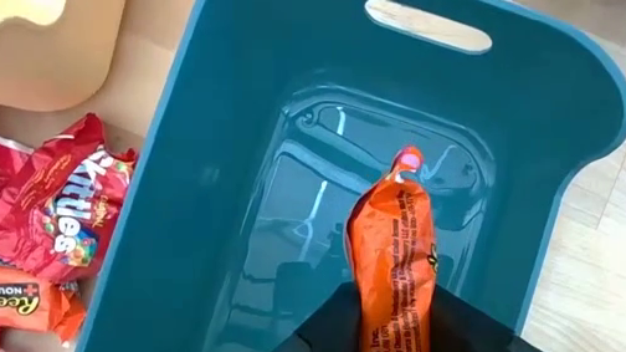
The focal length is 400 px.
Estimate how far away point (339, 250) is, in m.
0.20
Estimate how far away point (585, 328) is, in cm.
20.3
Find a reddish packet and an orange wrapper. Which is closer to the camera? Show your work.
Reddish packet: pixel (46, 224), depth ≈ 18.6 cm
Orange wrapper: pixel (391, 248), depth ≈ 9.2 cm
Depths: 9.2 < 18.6
Closer: orange wrapper
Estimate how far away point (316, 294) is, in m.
0.20
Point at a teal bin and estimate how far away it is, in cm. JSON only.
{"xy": [306, 88], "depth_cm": 19.6}
